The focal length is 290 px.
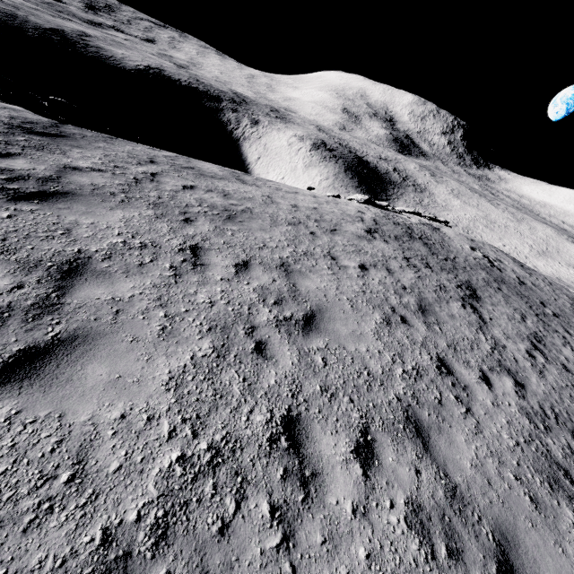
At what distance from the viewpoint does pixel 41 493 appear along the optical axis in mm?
2354

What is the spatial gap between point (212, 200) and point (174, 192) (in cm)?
107

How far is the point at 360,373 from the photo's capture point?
4.91m

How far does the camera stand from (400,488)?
139 inches

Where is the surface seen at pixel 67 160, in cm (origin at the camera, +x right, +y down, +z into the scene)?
(-552, -317, 723)

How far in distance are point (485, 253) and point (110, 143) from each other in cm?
2044

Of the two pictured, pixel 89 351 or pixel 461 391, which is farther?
pixel 461 391

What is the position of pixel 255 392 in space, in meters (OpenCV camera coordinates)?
(-0.43, 1.42, 3.86)

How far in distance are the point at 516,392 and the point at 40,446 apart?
321 inches

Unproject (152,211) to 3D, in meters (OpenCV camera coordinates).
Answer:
(-3.17, -1.78, 6.75)

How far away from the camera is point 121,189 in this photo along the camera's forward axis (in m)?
7.05

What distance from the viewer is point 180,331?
422 cm

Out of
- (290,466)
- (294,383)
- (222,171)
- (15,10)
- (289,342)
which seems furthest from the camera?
(15,10)

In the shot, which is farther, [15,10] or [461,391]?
[15,10]

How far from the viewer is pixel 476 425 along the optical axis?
4.95 m

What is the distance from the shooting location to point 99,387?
3174 millimetres

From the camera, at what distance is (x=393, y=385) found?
4.98 m

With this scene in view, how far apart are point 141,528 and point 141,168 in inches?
354

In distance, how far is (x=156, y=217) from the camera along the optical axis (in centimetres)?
659

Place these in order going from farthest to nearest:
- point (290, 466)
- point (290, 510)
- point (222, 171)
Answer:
point (222, 171)
point (290, 466)
point (290, 510)

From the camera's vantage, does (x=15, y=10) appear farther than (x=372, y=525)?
Yes

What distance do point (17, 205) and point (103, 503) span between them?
5.35 m

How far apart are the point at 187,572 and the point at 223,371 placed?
1.99 m
